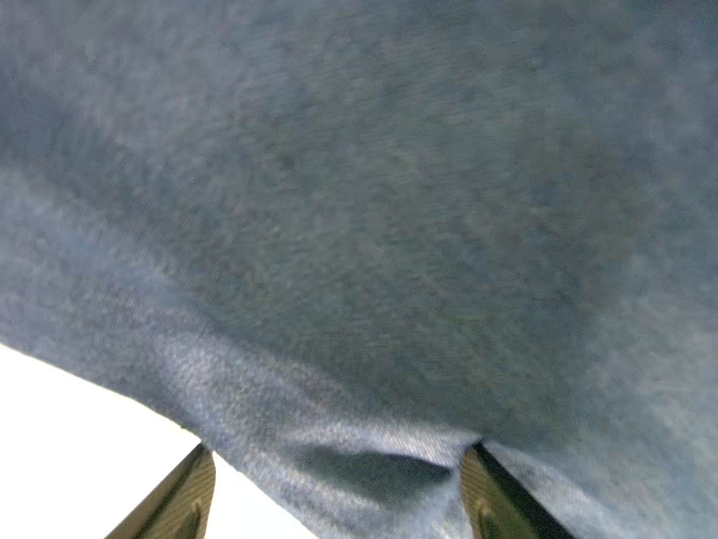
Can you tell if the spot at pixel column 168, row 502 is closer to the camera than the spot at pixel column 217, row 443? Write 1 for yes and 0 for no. 1
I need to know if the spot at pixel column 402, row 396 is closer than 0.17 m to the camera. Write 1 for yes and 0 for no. 1
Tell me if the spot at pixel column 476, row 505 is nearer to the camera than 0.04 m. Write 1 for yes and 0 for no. 0
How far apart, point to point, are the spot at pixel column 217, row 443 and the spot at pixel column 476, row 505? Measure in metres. That's roughly 0.079 m.
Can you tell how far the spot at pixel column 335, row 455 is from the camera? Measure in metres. The spot at pixel column 335, row 455 sits about 0.099 m away.
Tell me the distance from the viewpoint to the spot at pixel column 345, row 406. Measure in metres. Estimated at 0.093 m.
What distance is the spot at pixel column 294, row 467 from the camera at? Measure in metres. 0.099 m.
